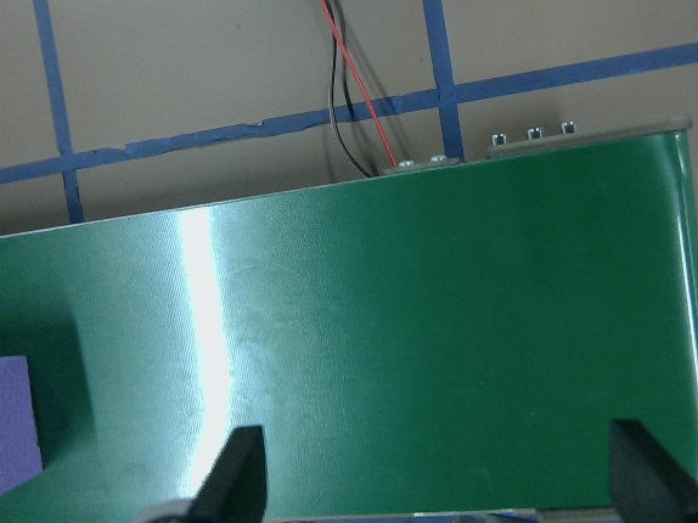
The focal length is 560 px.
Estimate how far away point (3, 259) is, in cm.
28.1
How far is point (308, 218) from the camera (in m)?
0.251
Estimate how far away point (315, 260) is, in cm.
25.2
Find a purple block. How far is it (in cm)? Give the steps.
Pixel: (20, 453)
Endpoints: (21, 356), (21, 482)
Apparent size = 482 - 356 = 126 px
Physical size ≈ 6.1 cm
Depth = focal length × physical size / apparent size = 560 × 6.1 / 126 = 27.1 cm
